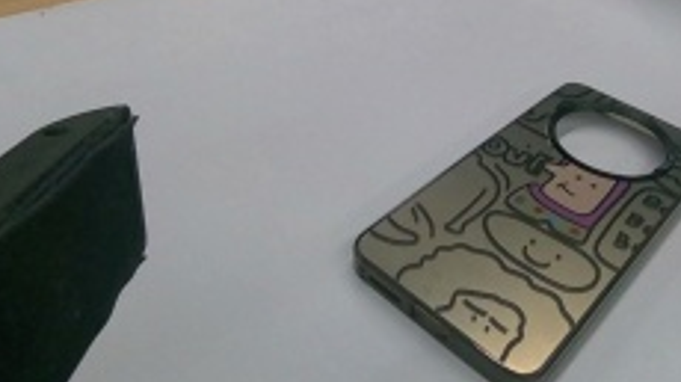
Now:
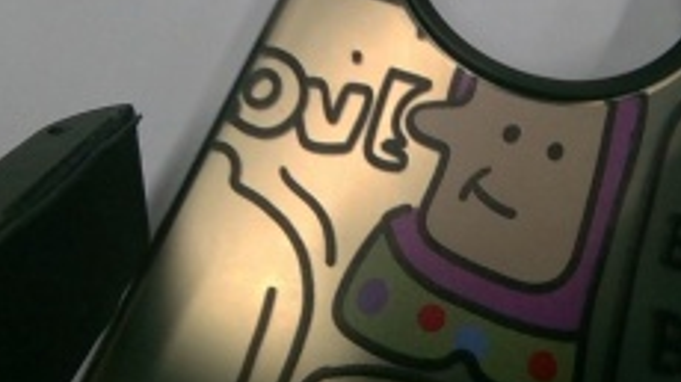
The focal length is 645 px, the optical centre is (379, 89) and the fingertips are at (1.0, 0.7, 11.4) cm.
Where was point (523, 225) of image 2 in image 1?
[576, 199]
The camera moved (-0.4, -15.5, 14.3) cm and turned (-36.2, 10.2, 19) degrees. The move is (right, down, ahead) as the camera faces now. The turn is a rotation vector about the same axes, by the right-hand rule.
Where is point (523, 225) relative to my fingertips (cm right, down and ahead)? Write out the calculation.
Same point in image 1: (576, 199)
Lens distortion: small
With the camera's turn undone = (576, 199) rotated by (36.2, -10.2, -19) degrees = (425, -283)
Parallax in y = -283 - 225 = -508 px
Pixels from centre = -283 - 89 = -372 px
Depth = (focal length · move down - pixels from centre · move ahead) / parallax = (645 · (-15.5) - (-372) · 14.3) / (-508) = (-9997.5 - (-5319.6)) / (-508) = -4677.9 / (-508) = 9.2 cm
Right of the camera = (x - centre x) · depth / focal length = (523 - 379) · 9.2 / 645 = 2.1 cm
Down from the camera = (y - centre y) · depth / focal length = (225 - 89) · 9.2 / 645 = 1.9 cm
From the fingertips = (right, down, depth) - fingertips = (2.1, 1.9, 9.2) - (1.0, 0.7, 11.4) = (1.1, 1.2, -2.2) cm
Would the fingertips close on that exact spot? yes
